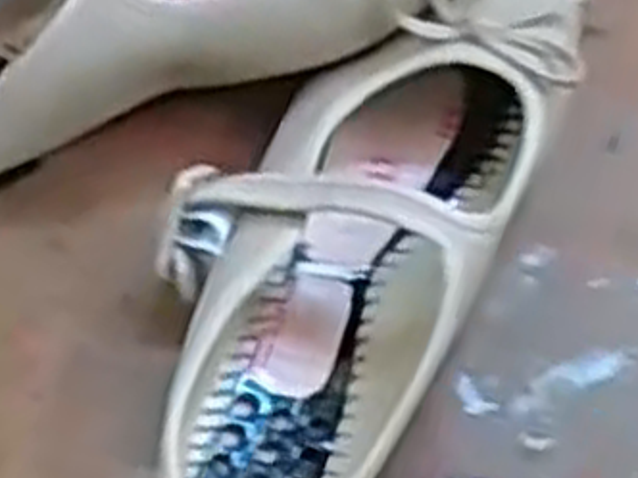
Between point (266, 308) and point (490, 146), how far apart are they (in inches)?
4.05

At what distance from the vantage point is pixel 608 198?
1.640 feet

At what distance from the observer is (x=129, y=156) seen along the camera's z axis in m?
0.498

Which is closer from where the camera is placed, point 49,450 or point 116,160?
point 49,450

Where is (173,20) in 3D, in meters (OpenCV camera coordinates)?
(-0.045, -0.068, 0.451)

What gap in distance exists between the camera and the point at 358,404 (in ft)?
1.455

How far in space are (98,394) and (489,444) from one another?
4.99 inches

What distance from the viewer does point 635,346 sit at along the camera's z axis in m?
0.470

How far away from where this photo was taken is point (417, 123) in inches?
19.72

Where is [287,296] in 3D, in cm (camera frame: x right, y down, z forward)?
(-1.0, 1.9, 46.6)

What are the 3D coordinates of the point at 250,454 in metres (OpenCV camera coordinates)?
(-0.021, 0.066, 0.435)

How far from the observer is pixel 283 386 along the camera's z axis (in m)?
0.447

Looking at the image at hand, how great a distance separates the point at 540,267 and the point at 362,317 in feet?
0.219

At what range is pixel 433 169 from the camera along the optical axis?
0.496 meters

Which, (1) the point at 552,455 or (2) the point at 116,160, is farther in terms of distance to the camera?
(2) the point at 116,160

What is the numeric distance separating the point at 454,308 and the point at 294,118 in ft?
0.336

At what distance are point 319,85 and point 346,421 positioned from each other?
0.116m

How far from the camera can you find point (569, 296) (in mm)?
477

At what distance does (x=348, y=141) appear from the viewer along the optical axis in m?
0.496

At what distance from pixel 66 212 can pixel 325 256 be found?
9.1 cm
